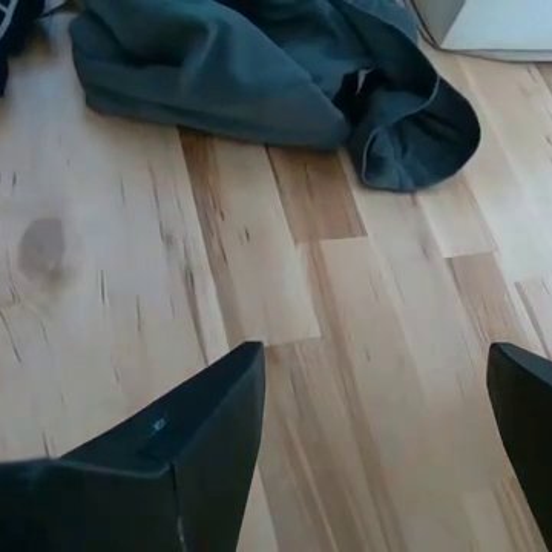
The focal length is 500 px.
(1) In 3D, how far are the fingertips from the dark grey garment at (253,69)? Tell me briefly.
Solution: The dark grey garment at (253,69) sits 18.8 centimetres from the gripper's fingertips.
